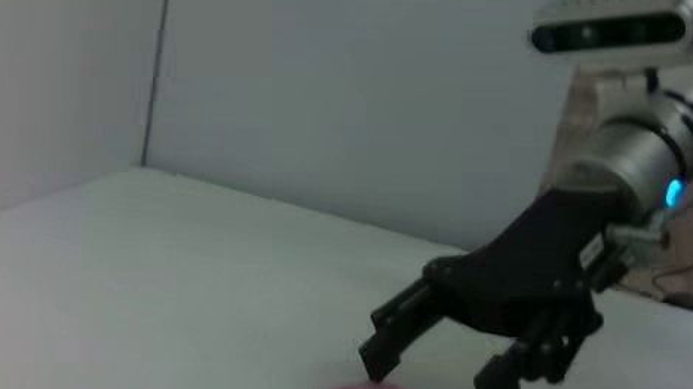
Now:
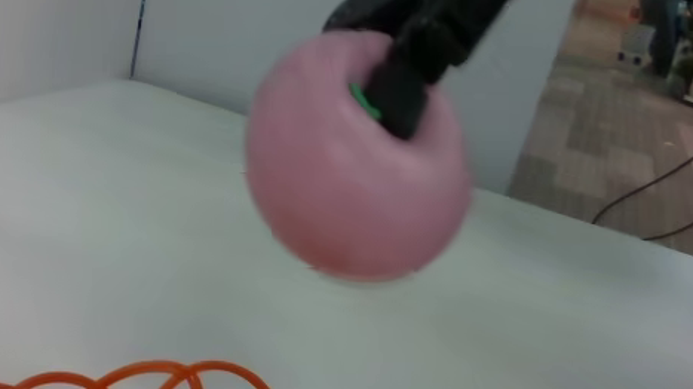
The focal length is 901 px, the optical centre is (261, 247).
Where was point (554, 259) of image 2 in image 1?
hidden
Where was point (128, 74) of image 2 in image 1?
[139, 162]
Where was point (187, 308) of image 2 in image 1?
out of view
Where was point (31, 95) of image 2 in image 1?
[48, 193]
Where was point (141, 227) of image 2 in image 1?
[159, 328]
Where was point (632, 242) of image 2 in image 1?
[647, 305]
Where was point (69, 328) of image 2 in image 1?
out of view
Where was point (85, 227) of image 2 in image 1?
[105, 332]
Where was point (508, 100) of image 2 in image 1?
[513, 169]
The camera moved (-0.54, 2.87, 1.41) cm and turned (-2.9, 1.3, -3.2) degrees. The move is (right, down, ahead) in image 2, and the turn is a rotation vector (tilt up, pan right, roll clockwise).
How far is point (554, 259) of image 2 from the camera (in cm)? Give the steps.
Same point in image 1: hidden, so can't triangulate
Depth by eye ~ 63.8 cm
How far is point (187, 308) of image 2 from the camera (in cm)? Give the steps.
Same point in image 1: out of view, so can't triangulate
Depth by eye ~ 45.1 cm
